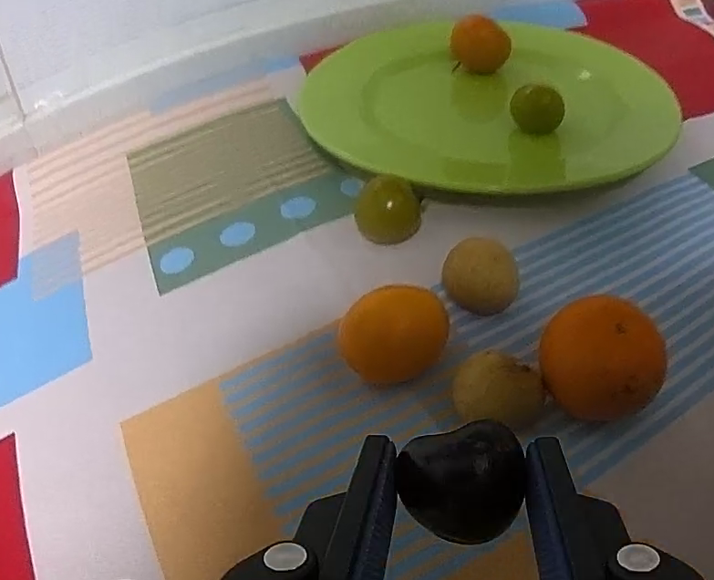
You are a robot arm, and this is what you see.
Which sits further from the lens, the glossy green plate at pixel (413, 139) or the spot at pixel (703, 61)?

the spot at pixel (703, 61)

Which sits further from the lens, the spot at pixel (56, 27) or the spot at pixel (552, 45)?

the spot at pixel (552, 45)

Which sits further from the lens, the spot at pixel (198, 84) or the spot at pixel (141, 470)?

the spot at pixel (198, 84)

